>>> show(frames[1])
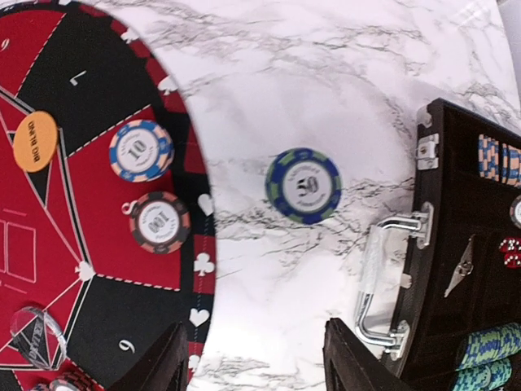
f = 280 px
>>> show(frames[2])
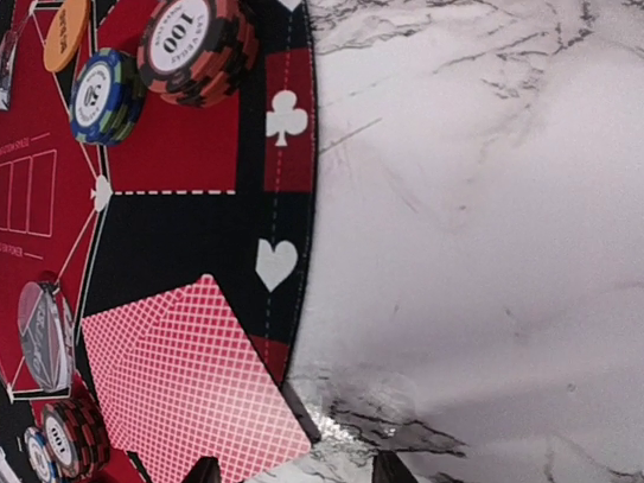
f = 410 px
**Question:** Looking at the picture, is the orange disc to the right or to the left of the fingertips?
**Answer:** Left

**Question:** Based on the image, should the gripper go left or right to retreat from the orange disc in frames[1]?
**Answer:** Right

